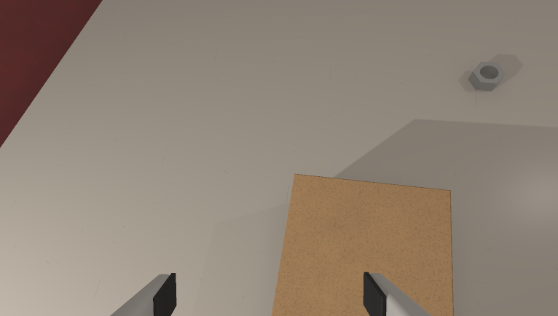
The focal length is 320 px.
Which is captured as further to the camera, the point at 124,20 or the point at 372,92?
the point at 124,20

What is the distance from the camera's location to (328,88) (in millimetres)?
364

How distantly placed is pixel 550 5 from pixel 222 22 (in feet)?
1.266

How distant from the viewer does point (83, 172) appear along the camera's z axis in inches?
14.67

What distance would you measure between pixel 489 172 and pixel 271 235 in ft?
0.697

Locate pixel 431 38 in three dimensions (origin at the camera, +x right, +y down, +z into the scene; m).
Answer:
(0.175, -0.137, 0.368)

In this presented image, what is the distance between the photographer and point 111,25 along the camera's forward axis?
471mm

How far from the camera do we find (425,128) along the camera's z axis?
0.325 m

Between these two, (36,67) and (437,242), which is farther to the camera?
(36,67)

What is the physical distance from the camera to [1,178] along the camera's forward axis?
39.0cm

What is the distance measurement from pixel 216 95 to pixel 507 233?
32.6 centimetres

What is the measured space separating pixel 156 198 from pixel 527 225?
1.161 feet

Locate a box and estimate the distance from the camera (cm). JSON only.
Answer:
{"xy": [354, 244], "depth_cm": 22.2}

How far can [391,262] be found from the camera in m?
0.214

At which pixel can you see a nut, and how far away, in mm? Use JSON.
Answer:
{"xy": [488, 70], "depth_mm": 333}

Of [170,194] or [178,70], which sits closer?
[170,194]

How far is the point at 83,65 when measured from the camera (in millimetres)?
447

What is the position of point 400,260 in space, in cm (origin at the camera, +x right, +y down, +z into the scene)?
(8.1, 6.9, 21.3)

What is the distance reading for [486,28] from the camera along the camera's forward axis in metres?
0.361
